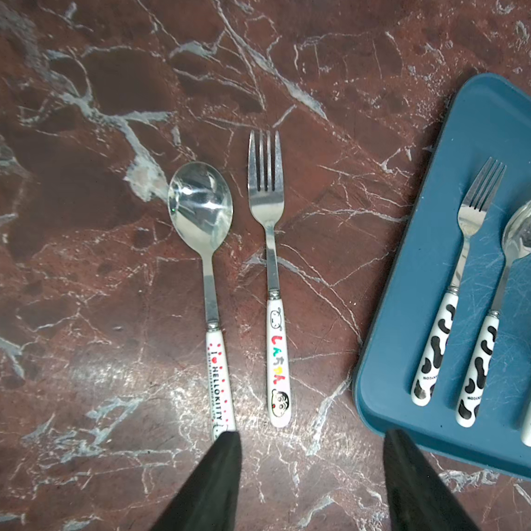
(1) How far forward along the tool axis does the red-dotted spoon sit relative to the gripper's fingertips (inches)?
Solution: about 4.5 inches
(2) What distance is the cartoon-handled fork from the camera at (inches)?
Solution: about 8.1 inches
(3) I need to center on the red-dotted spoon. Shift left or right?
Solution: left
